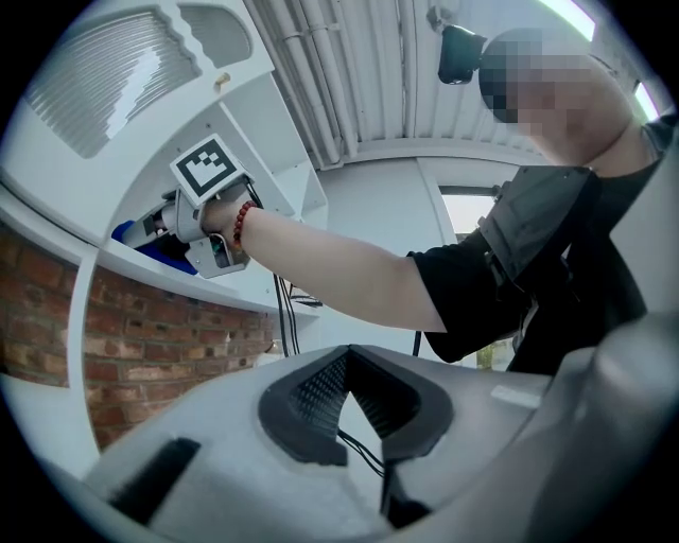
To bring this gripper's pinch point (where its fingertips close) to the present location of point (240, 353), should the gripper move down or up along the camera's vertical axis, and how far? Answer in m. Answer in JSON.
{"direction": "down", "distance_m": 0.300}

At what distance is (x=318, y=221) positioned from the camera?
86.6 centimetres

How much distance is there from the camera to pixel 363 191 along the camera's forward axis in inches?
51.78

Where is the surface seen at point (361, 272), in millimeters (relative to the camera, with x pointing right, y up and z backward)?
(21, -2, -183)

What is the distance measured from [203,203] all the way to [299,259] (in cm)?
12.7

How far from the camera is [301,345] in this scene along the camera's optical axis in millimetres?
669

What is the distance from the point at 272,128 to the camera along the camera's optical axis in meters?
0.47

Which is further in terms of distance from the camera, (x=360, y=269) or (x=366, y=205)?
(x=366, y=205)

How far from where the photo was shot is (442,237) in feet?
3.36

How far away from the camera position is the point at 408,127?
3.908 feet

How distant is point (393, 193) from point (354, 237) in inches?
20.78

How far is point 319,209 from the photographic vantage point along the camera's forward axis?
89.3cm

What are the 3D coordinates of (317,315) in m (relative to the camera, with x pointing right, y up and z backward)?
(-0.110, -0.196, -0.670)

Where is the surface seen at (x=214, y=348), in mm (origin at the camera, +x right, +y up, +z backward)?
(-461, -282, -451)

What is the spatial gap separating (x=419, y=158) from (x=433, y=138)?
30.1cm

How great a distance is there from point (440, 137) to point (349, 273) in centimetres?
203.1

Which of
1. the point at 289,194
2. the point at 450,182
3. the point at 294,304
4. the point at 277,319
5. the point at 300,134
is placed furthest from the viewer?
the point at 450,182

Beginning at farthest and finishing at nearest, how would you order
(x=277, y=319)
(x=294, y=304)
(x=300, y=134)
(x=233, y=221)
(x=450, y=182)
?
(x=450, y=182) > (x=300, y=134) > (x=277, y=319) > (x=294, y=304) > (x=233, y=221)

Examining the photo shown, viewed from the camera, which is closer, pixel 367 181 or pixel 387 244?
pixel 387 244

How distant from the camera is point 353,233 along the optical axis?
1.18m

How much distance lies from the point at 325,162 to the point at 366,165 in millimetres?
435

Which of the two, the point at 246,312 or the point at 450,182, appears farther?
the point at 450,182

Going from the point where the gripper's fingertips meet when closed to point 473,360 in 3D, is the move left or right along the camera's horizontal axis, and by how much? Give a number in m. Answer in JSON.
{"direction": "right", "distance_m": 0.754}

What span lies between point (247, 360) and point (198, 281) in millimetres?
595

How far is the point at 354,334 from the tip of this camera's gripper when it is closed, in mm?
895

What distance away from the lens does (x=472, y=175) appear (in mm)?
1311

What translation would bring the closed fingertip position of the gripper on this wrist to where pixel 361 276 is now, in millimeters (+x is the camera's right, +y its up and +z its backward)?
(13, 46, -73)
